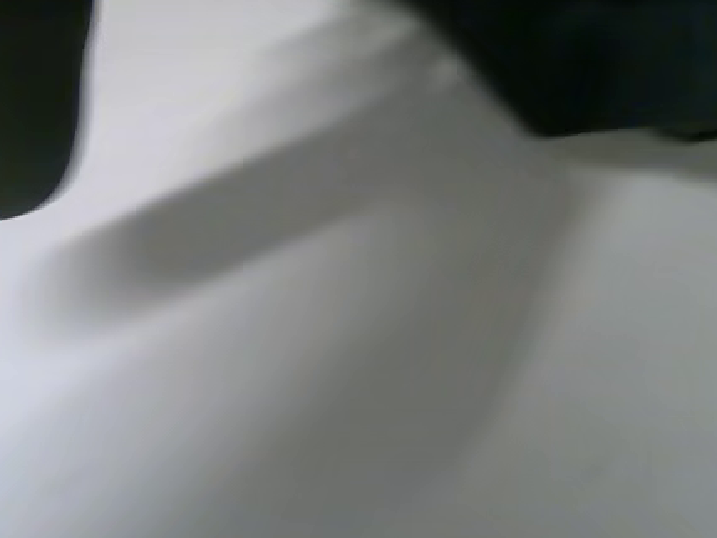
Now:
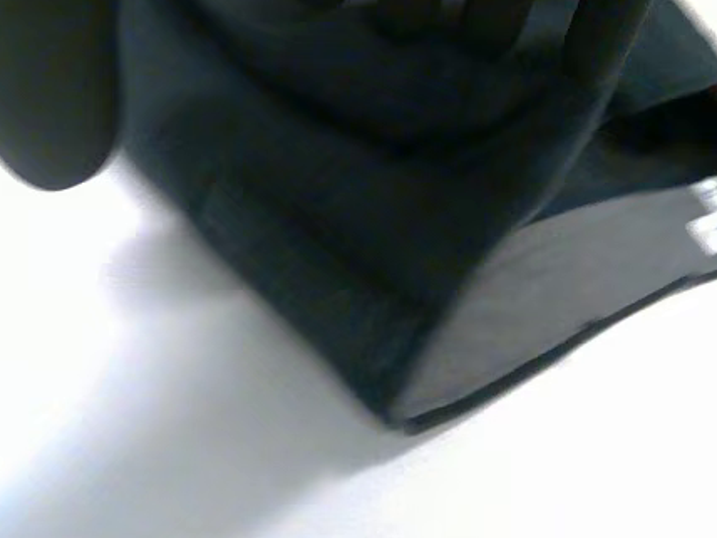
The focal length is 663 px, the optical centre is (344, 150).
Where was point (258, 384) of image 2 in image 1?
[574, 205]
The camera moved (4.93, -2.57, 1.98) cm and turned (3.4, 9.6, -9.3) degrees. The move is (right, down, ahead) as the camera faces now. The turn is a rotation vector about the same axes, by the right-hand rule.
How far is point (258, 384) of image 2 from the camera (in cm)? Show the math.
In image 1: (574, 205)
Lens distortion: small
Without the rotation = (574, 205) rotated by (-3.4, -9.6, 9.3) degrees = (443, 268)
Parallax in x = 443 - 258 = 185 px
Pixels from centre = 443 - 344 = 99 px
Depth = (focal length * move right - pixels from centre * move ahead) / parallax = (663 * 4.93 - 99 * 1.98) / 185 = (3268.59 - 196.02) / 185 = 3072.57 / 185 = 16.6 cm
